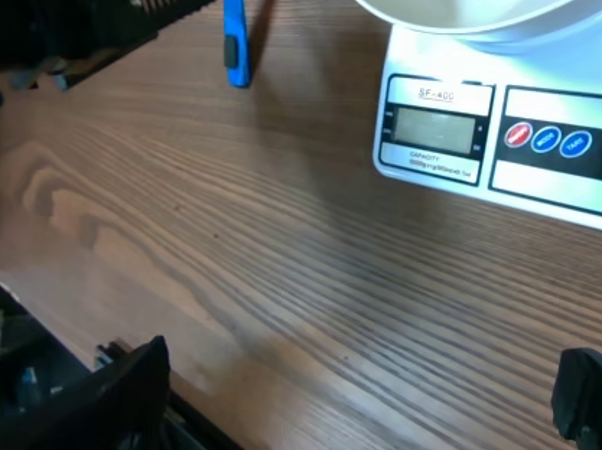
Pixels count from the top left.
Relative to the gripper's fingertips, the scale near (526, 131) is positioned 0.08m right, 0.00m up and 0.16m forward.
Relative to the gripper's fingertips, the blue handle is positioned 0.11m left, 0.06m up and 0.32m forward.
